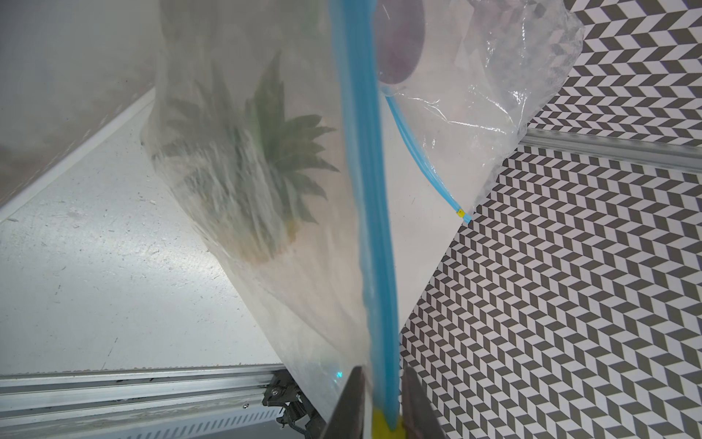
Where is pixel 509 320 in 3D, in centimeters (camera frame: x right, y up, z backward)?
(35.5, -20.6, -61.0)

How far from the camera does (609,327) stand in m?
0.492

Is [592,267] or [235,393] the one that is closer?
[235,393]

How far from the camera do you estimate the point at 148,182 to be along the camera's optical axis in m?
0.262

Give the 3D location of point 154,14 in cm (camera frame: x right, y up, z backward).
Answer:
(-18.9, 18.1, -21.8)

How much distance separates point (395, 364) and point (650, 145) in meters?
0.737

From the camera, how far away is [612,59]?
0.408m

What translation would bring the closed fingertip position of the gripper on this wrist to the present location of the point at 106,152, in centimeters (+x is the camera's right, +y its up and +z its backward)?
(-25.2, 12.3, -14.1)

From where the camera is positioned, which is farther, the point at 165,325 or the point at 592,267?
the point at 592,267

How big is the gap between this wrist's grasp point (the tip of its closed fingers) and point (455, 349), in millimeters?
679

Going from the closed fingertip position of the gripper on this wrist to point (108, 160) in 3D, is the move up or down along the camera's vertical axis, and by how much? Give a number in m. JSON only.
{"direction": "up", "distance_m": 0.116}

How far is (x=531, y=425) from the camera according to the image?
525 mm

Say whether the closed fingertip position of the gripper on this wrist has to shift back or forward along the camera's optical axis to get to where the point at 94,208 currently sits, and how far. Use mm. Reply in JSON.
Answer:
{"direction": "forward", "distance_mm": 151}

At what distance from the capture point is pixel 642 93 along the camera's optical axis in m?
0.428

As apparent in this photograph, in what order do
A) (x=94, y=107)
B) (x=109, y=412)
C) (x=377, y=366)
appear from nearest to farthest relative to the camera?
(x=377, y=366) < (x=94, y=107) < (x=109, y=412)

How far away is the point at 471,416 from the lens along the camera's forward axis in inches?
23.91

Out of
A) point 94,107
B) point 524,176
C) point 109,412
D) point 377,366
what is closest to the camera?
point 377,366

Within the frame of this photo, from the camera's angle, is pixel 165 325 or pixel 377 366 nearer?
pixel 377 366

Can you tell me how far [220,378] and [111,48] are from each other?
42.5cm

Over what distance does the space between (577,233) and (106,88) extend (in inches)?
31.91

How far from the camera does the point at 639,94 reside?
1.416ft

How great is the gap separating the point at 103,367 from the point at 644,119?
94.5 cm

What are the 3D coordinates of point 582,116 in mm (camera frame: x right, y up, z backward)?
(476, 239, -539)

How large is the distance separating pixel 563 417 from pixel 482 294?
0.274 m

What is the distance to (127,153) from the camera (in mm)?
245

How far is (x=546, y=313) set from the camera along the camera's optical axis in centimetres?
56.6

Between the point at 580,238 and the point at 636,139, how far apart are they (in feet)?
0.713
